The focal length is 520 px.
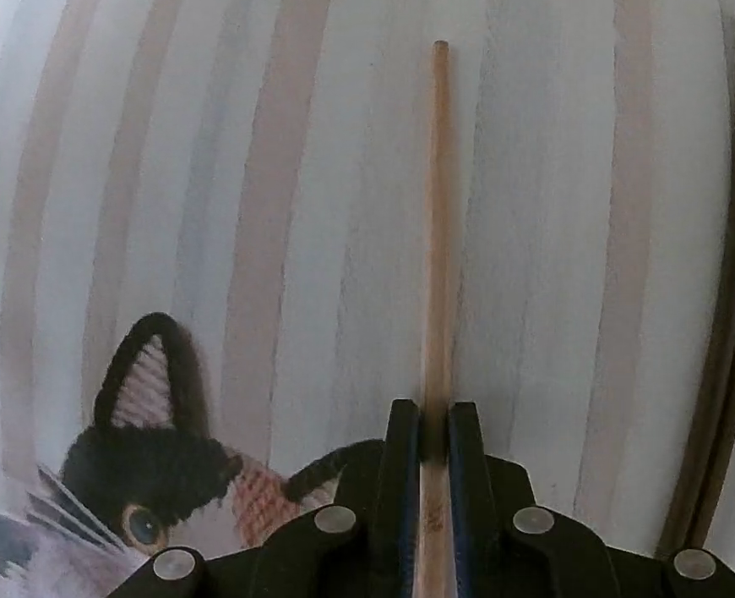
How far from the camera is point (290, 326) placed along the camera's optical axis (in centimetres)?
13.5

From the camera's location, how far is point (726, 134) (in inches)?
4.74

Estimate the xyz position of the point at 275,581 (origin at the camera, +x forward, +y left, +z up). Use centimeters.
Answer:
(7.0, 1.5, -4.3)

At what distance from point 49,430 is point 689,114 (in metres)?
0.221

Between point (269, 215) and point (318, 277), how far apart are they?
0.070ft

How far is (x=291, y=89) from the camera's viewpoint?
0.135 meters

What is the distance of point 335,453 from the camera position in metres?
0.133

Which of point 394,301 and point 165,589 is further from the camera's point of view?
point 394,301

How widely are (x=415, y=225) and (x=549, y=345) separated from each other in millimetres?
46

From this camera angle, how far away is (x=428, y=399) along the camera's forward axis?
12.8 cm

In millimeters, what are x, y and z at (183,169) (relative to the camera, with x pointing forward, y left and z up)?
(139, 53, 36)

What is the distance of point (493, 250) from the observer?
12.9 cm

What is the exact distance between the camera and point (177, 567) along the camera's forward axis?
2.96 inches

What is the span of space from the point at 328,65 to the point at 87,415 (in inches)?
4.98

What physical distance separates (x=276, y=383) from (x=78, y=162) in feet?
0.308

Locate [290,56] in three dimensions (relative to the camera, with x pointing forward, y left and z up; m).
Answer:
(0.135, 0.023, 0.067)

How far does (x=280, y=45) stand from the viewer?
0.443 ft

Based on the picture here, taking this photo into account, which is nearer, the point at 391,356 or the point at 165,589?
the point at 165,589

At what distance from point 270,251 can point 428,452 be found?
66mm

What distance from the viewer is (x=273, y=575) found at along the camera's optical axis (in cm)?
7.2

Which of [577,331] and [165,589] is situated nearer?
[165,589]
